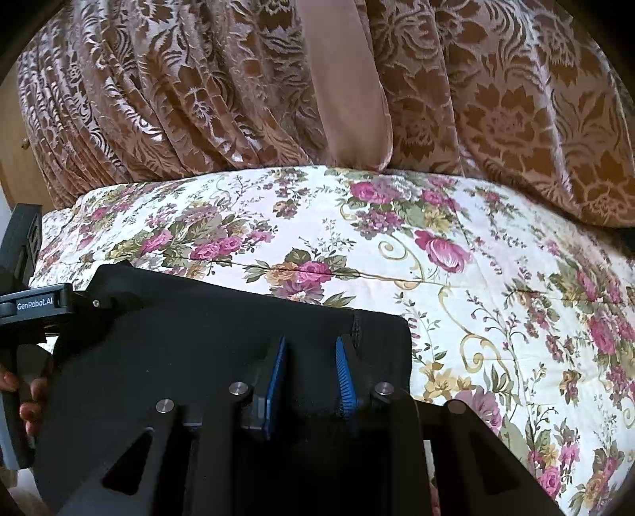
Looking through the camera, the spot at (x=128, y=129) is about 34.7cm away.
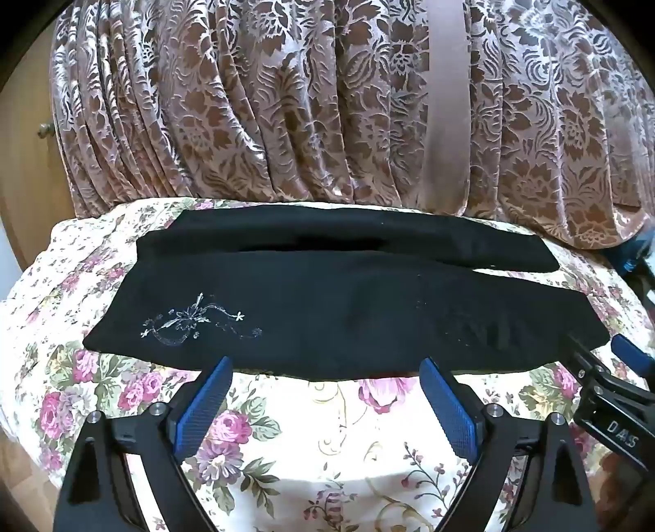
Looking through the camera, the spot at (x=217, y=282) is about 29.9cm away.
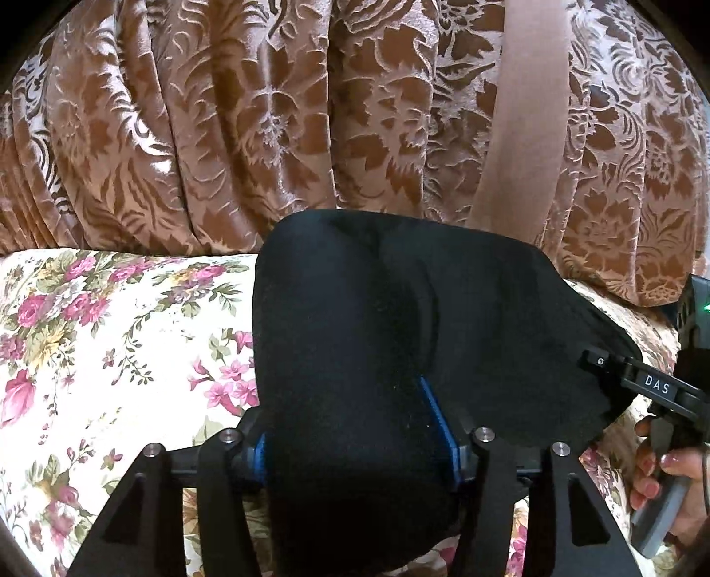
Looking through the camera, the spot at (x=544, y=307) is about 18.5cm away.
